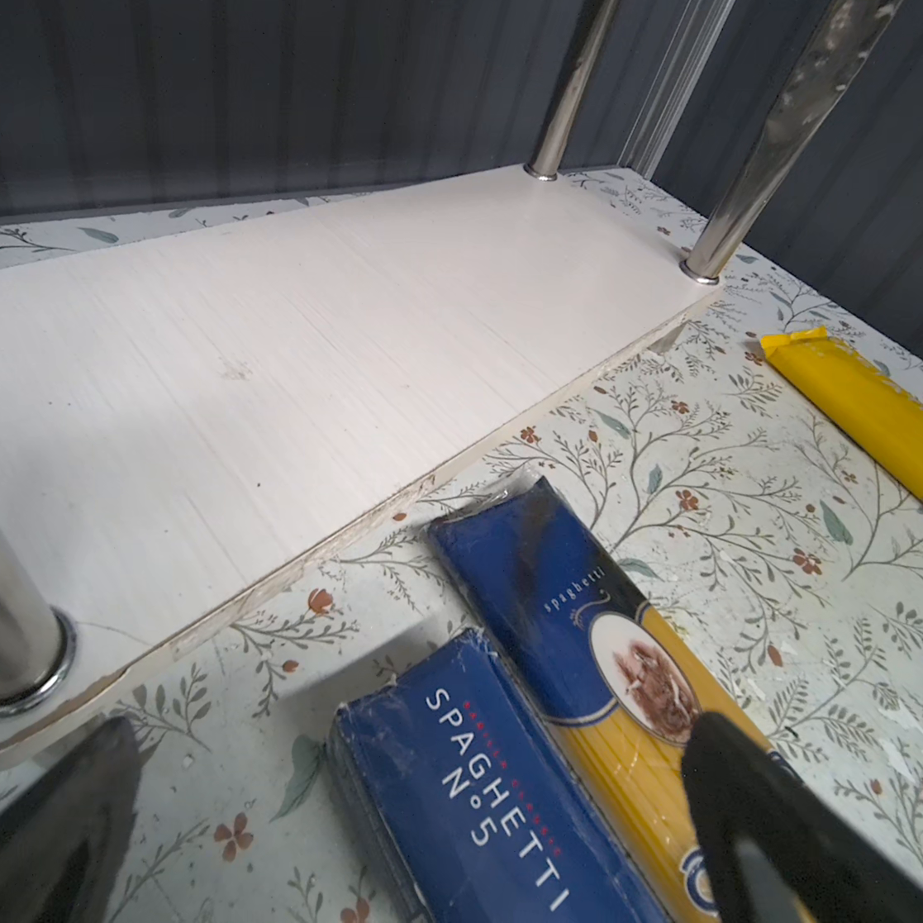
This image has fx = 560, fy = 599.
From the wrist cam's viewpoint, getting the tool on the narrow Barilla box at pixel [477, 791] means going down.
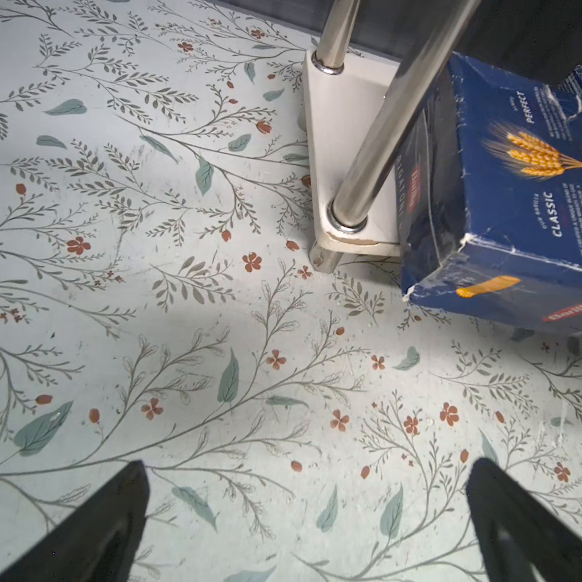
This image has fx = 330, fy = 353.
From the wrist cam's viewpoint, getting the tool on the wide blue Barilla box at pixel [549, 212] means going up.
